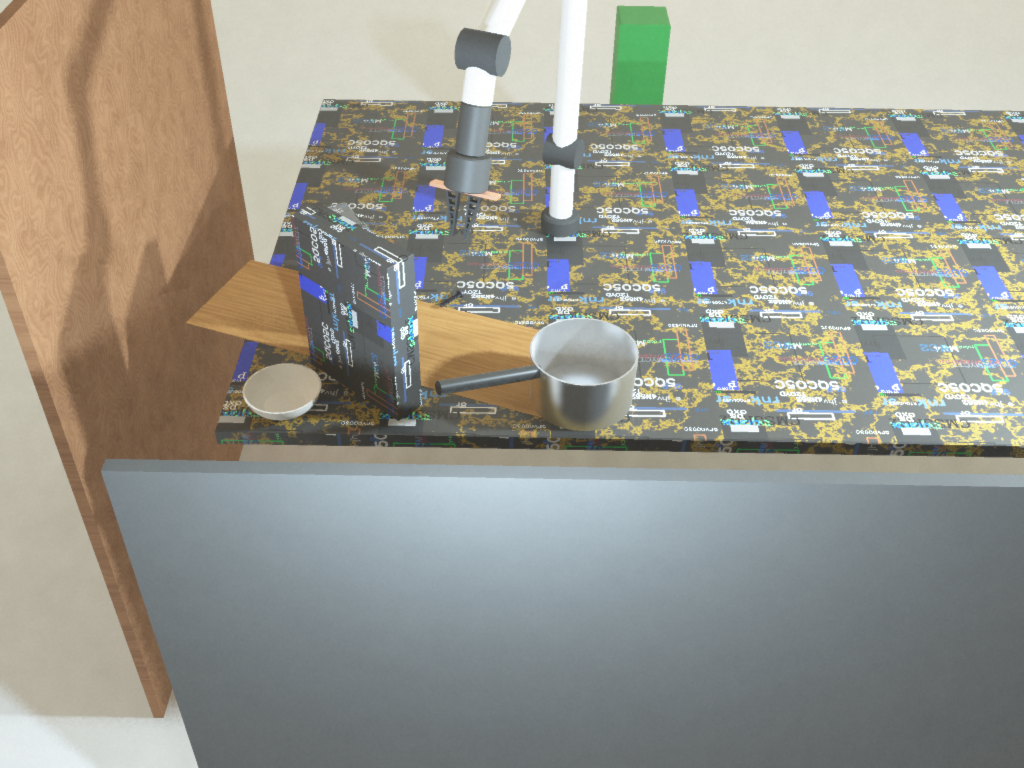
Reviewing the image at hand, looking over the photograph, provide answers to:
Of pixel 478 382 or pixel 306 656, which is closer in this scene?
pixel 306 656

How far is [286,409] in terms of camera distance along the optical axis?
1.713m

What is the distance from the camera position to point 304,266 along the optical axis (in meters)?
1.665

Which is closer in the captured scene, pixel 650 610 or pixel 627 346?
pixel 650 610

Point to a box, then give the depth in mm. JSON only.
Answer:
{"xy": [359, 308], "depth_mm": 1614}

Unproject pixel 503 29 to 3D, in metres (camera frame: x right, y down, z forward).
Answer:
(-0.012, -0.500, 1.527)

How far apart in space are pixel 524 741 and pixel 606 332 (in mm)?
645

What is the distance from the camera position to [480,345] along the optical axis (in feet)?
6.066

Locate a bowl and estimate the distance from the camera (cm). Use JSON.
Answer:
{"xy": [282, 391], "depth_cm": 174.6}

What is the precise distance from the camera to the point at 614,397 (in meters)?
1.659

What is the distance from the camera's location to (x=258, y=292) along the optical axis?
77.11 inches

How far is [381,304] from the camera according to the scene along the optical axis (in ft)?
5.142

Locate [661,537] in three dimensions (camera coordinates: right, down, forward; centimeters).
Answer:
(18.0, 18.5, 130.6)

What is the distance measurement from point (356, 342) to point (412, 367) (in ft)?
0.313

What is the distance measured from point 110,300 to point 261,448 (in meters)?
0.975

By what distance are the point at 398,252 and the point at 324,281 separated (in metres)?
0.162

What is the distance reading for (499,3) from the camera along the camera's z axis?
1537 millimetres

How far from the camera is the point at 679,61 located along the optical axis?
4.618 m

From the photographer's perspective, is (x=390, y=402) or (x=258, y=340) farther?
(x=258, y=340)
